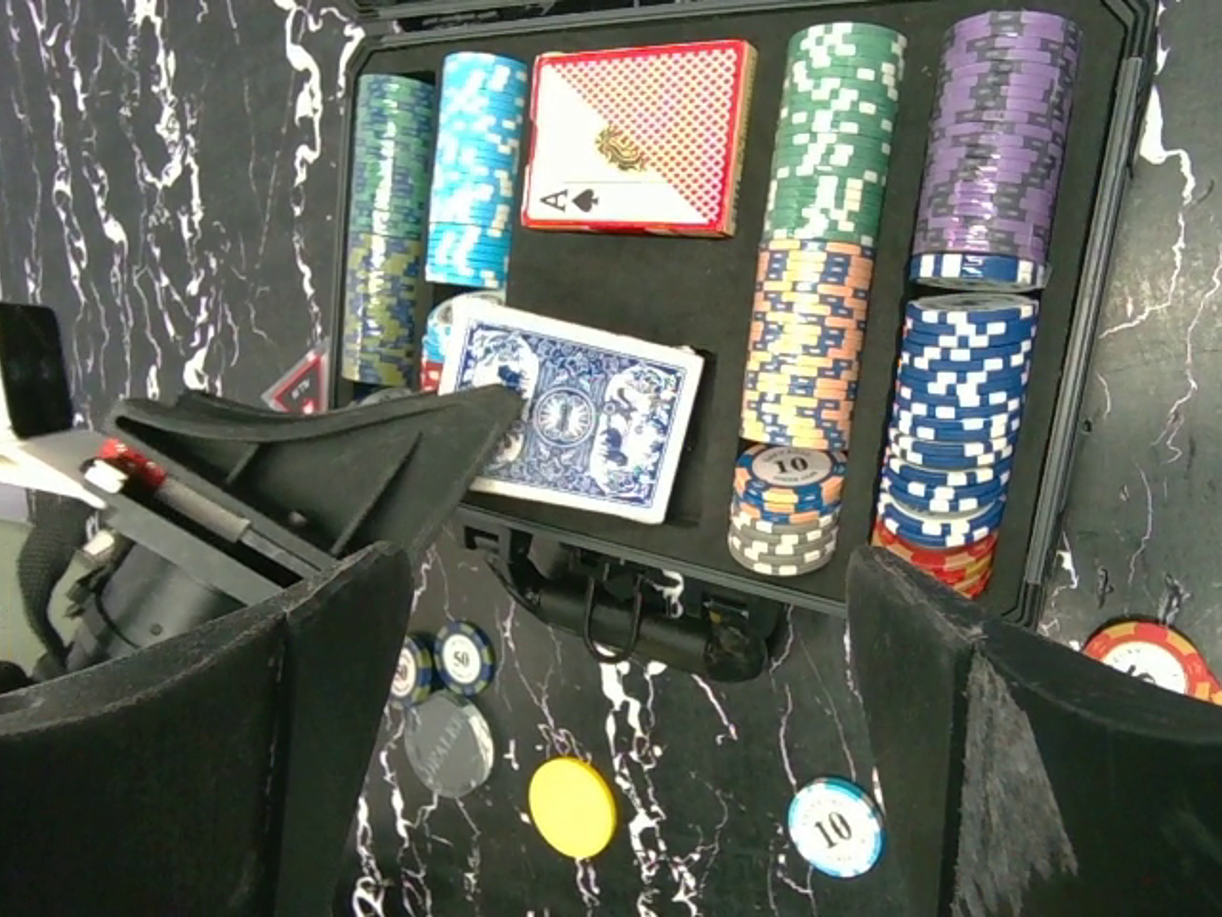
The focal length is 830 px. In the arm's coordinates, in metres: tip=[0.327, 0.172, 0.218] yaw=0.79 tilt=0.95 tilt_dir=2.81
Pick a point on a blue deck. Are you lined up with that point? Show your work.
Blue deck: pixel (571, 417)
Spot straight below the gripper: (871, 496)
Error right in the image ≈ -0.112 m
Error up in the image ≈ 0.028 m
Image right, in the arm's axes = (cos(yaw), sin(yaw)) = (cos(0.79), sin(0.79)) = (0.704, 0.710)
Image up, in the arm's axes = (-sin(yaw), cos(yaw)) = (-0.710, 0.704)
Move = error right × image right + error up × image up = -0.112 × (0.704, 0.710) + 0.028 × (-0.710, 0.704) = (-0.099, -0.060) m
New position = tip + move = (0.327, 0.172) + (-0.099, -0.060) = (0.228, 0.112) m
Length of the move = √((-0.099)² + (-0.060)²) = 0.116 m
Lined up (within 0.02 m)? 0.116 ≥ 0.02, so no
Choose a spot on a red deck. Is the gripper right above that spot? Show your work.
Red deck: pixel (636, 134)
Spot straight below the gripper: (871, 496)
Error right in the image ≈ -0.084 m
Error up in the image ≈ 0.131 m
Image right, in the arm's axes = (cos(yaw), sin(yaw)) = (cos(0.79), sin(0.79)) = (0.704, 0.710)
Image up, in the arm's axes = (-sin(yaw), cos(yaw)) = (-0.710, 0.704)
Move = error right × image right + error up × image up = -0.084 × (0.704, 0.710) + 0.131 × (-0.710, 0.704) = (-0.152, 0.033) m
New position = tip + move = (0.327, 0.172) + (-0.152, 0.033) = (0.175, 0.205) m
Length of the move = √((-0.152)² + 0.033²) = 0.156 m
Lined up (within 0.02 m)? 0.156 ≥ 0.02, so no
